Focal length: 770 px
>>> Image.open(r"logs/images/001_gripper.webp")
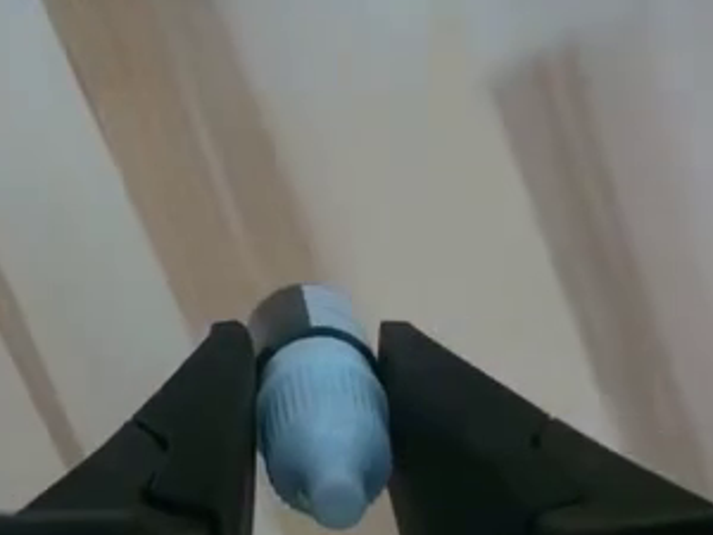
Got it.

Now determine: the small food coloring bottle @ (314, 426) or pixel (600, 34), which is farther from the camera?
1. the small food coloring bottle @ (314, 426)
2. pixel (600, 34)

2.

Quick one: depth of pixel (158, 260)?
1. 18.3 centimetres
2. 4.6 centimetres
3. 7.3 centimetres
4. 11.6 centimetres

1.

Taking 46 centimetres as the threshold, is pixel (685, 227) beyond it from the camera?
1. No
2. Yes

1.

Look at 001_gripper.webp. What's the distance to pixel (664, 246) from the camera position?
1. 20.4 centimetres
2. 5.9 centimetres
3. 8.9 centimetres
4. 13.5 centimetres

1.

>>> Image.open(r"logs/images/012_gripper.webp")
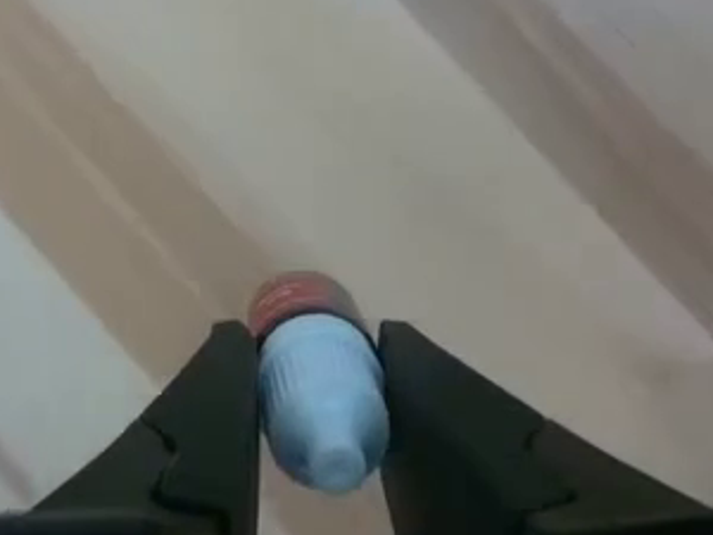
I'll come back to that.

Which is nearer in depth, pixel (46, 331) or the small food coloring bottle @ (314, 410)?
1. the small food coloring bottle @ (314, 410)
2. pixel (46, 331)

1.

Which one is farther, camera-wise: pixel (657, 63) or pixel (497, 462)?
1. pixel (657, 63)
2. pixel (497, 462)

1.

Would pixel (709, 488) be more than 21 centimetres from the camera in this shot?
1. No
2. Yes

1.

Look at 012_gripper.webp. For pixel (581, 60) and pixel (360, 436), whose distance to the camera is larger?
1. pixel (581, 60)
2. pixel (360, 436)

1.

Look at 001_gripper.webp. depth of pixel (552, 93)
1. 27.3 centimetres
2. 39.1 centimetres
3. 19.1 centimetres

3.

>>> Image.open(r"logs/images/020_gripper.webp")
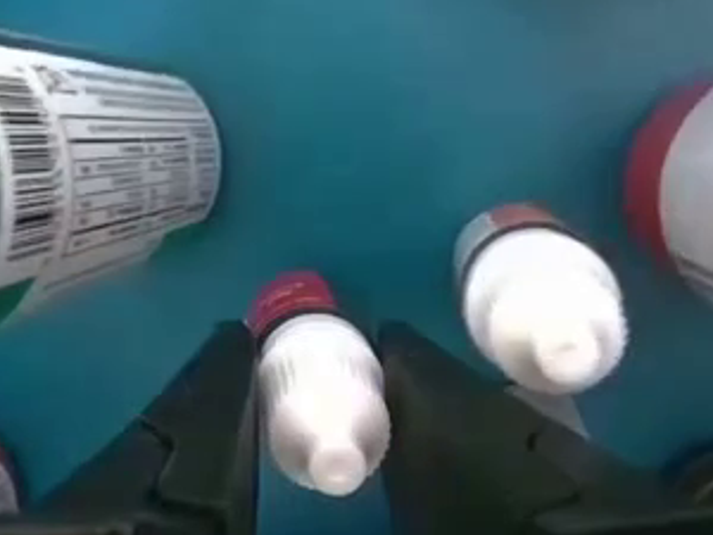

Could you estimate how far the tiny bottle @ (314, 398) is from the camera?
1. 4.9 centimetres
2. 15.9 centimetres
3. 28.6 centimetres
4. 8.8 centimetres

4.

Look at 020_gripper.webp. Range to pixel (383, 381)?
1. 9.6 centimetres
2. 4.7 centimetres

1.

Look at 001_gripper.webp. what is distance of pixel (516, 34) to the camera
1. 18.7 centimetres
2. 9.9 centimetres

1.

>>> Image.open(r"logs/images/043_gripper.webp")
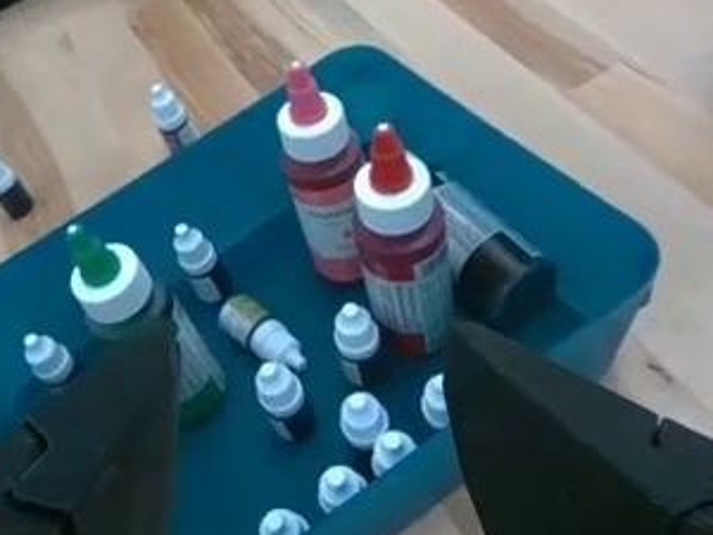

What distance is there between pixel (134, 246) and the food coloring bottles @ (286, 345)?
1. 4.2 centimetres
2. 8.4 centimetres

2.

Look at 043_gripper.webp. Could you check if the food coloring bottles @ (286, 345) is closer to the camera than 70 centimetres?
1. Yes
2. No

1.

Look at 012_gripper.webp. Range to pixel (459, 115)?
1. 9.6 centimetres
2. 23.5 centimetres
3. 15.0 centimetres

3.

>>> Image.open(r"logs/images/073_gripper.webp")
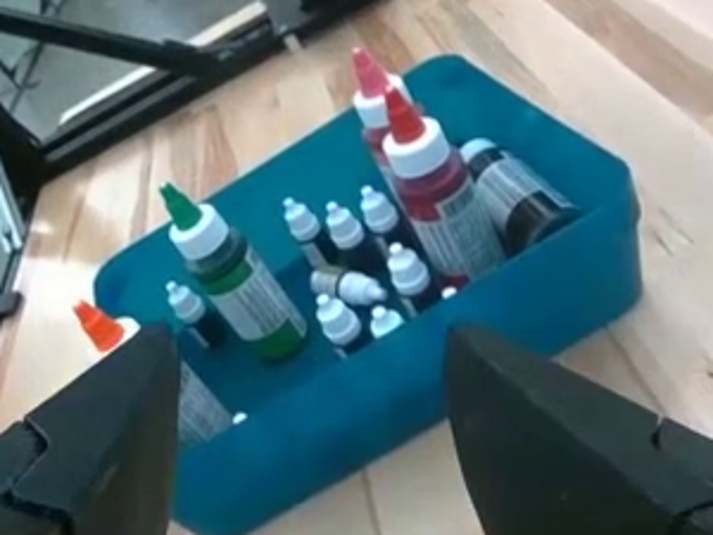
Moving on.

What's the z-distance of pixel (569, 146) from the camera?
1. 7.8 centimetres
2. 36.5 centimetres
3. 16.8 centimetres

2.

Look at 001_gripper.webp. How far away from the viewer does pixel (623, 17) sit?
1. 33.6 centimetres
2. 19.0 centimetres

2.

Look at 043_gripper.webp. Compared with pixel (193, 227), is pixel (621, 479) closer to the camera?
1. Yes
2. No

1.

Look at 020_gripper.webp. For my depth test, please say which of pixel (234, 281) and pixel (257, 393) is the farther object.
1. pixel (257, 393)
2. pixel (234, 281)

2.

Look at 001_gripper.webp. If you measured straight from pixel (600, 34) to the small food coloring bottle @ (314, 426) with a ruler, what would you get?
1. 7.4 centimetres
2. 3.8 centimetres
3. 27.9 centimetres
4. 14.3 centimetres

4.

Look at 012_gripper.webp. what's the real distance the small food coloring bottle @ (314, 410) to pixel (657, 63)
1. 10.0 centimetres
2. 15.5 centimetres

1.

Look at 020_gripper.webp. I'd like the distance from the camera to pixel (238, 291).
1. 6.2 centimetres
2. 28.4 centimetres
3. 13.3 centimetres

3.

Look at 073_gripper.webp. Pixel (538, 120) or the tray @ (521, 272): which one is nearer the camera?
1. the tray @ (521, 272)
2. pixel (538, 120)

1.

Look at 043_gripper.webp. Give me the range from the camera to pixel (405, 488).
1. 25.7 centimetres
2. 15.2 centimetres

1.

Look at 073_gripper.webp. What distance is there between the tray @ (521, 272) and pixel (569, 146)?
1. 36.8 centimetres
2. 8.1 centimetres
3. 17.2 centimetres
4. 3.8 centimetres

2.

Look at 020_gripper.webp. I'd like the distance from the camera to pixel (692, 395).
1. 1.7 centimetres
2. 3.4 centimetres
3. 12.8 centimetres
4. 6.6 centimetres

3.

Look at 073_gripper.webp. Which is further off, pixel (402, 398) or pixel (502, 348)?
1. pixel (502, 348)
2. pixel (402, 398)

2.

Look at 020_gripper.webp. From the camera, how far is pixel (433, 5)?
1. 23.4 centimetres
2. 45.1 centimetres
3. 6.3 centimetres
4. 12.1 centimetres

4.

